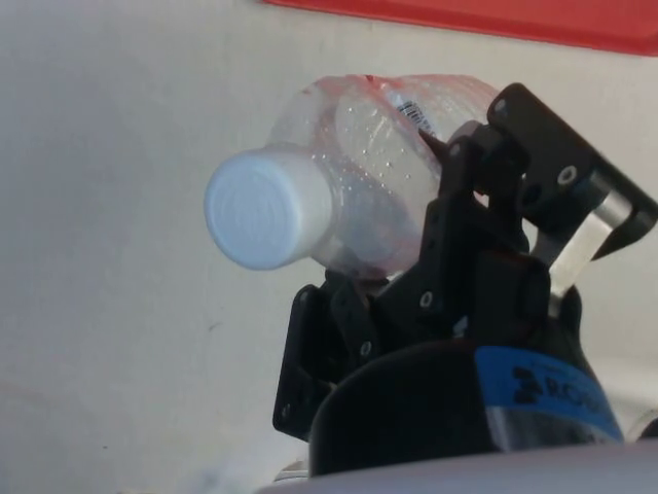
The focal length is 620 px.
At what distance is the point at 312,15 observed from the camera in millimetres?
446

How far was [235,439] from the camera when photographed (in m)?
0.722

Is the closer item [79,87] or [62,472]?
[79,87]

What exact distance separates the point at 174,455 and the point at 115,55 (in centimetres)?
46.5

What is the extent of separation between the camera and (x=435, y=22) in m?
0.454

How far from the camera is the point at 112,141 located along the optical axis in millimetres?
480

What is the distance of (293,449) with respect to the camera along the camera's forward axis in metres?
0.746

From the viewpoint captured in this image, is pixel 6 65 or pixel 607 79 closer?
pixel 6 65

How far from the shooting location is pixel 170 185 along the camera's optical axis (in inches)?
20.12

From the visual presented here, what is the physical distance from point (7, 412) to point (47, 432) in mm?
49

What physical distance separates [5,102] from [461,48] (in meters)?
0.335

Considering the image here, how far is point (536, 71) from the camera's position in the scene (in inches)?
19.57

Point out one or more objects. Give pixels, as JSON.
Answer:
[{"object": "bottle", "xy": [350, 185]}]

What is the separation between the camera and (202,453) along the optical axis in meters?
0.728

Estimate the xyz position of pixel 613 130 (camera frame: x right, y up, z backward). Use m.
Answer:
(0.242, 0.110, -0.541)

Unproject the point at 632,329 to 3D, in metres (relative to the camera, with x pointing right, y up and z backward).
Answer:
(0.337, -0.080, -0.704)

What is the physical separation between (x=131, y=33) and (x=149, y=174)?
11.1 cm
